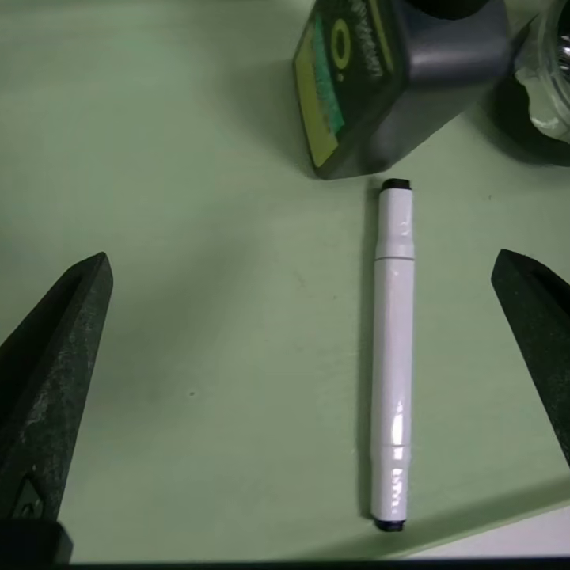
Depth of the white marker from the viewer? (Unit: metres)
That's 0.218 meters.
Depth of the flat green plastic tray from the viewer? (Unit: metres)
Its depth is about 0.218 meters.
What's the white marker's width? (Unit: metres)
About 0.017 meters.
